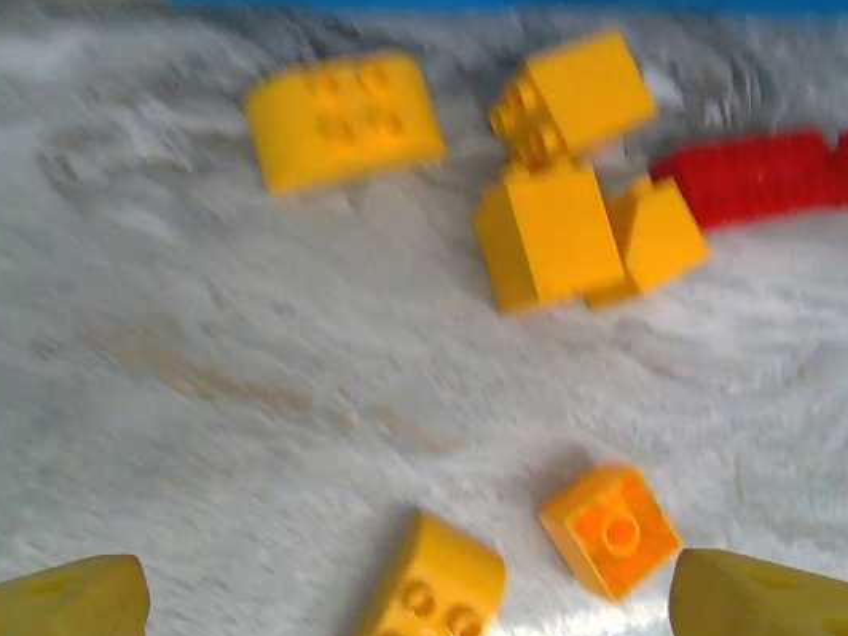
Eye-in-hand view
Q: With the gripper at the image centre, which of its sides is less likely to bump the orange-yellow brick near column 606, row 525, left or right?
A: left
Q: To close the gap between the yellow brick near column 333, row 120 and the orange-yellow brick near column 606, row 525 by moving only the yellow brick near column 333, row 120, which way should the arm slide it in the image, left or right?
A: right
